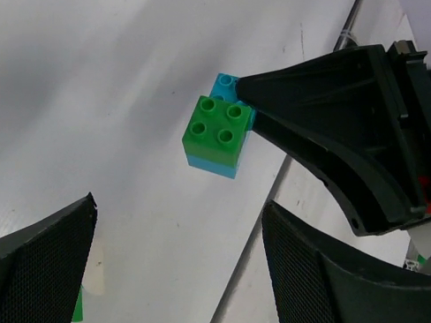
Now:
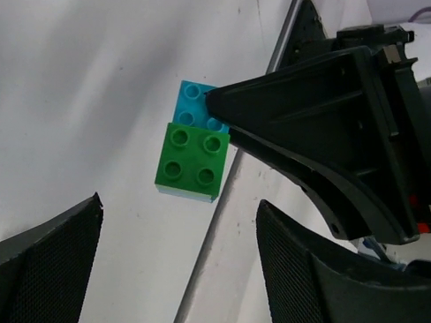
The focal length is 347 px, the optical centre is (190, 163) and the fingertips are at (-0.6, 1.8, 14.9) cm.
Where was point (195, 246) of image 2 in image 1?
[230, 262]
